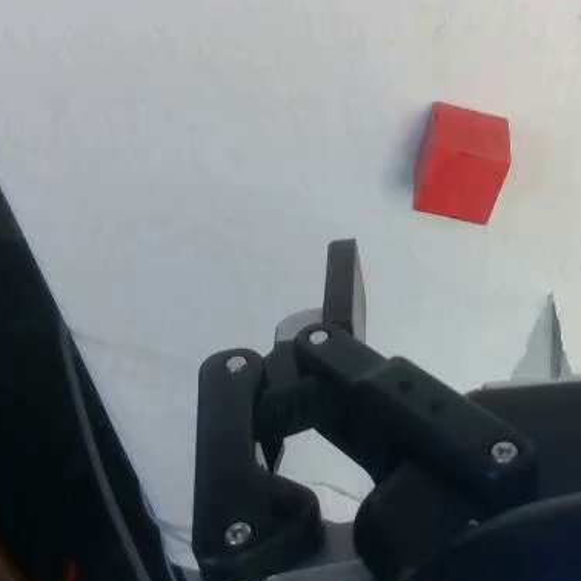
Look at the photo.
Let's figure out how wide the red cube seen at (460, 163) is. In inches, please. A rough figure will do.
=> About 2 in.
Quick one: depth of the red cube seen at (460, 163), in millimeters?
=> About 557 mm.
